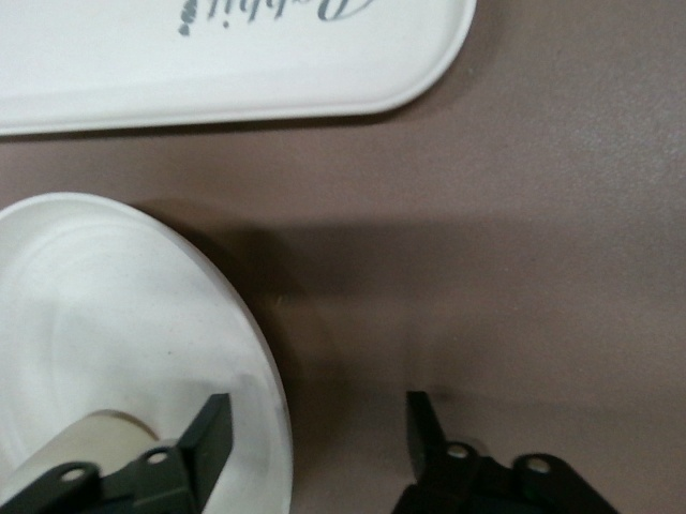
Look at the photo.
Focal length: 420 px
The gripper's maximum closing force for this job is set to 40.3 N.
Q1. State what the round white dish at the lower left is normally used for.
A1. It is normally used for holding or serving food.

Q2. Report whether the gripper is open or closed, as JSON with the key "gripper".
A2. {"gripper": "open"}

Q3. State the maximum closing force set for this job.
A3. The maximum closing force is set to 40.3 N.

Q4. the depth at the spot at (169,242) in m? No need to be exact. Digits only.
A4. 0.17

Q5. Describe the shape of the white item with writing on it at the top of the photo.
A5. It looks like a rectangle with rounded corners, though only part of it is in view.

